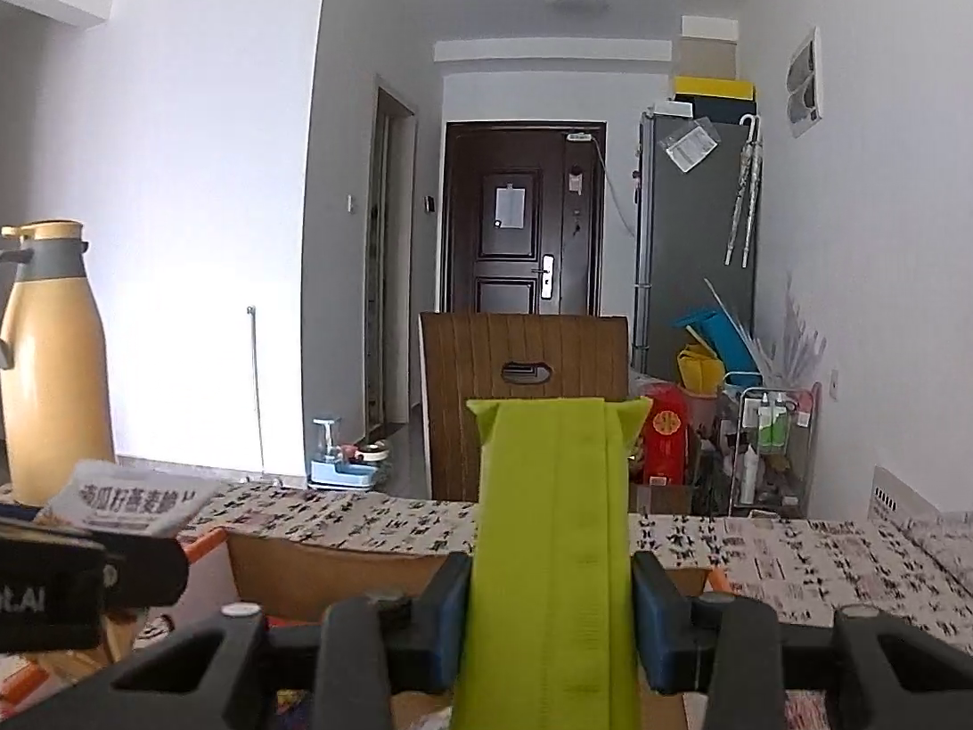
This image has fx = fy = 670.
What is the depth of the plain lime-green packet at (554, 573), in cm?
13.5
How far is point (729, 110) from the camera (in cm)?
289.8
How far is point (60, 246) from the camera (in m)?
0.56
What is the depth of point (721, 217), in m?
2.94
